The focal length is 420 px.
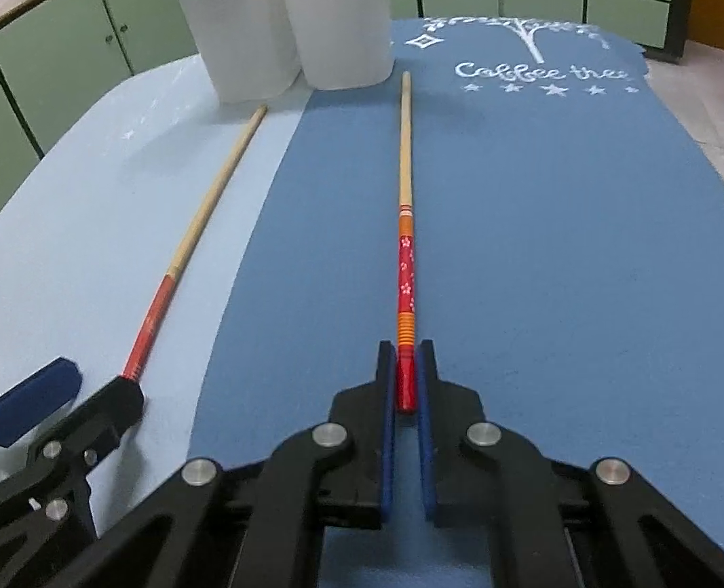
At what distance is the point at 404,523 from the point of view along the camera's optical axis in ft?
0.347

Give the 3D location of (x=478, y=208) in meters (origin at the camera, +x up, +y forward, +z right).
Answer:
(0.037, 0.174, 0.051)

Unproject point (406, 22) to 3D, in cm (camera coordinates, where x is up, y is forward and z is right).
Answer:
(26.6, 34.4, 3.9)

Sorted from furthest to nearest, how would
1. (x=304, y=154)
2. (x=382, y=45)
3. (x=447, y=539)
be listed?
(x=382, y=45) → (x=304, y=154) → (x=447, y=539)

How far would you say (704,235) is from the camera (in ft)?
0.460

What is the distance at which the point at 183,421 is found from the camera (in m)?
0.137

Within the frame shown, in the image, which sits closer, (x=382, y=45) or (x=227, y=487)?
(x=227, y=487)

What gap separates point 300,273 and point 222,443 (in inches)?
2.95

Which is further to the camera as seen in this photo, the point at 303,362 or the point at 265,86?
the point at 265,86

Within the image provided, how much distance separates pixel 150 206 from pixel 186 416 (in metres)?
0.144

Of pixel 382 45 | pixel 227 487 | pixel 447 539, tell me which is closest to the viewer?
pixel 227 487

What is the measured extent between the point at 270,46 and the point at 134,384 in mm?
238

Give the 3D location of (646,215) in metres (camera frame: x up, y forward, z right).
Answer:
(0.033, 0.154, 0.128)

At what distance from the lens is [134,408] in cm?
13.6

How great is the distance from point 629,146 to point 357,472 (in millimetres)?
214

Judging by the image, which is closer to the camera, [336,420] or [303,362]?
[336,420]

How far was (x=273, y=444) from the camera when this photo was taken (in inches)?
5.01

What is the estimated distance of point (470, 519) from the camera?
0.224 ft

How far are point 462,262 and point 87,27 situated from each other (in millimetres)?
1651

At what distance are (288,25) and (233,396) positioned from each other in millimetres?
247

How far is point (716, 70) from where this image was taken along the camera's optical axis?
46.14 inches

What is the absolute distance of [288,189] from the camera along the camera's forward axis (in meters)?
0.206

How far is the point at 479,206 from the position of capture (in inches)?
6.86
